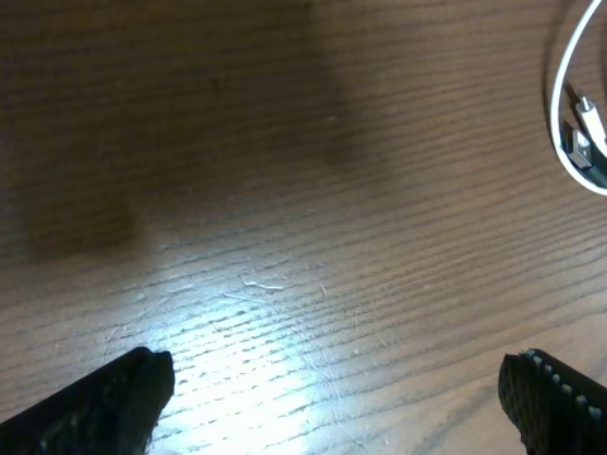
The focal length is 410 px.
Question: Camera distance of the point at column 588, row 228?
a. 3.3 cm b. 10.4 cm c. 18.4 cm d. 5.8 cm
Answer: c

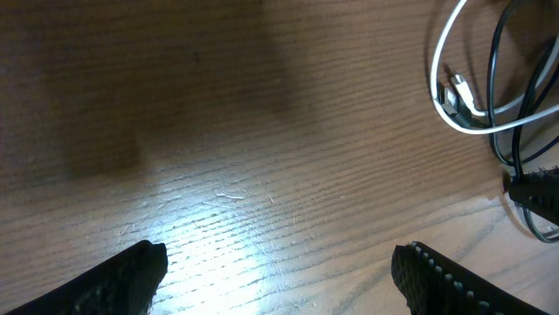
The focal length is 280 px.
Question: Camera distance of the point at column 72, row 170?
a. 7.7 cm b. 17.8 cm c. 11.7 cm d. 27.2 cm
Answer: c

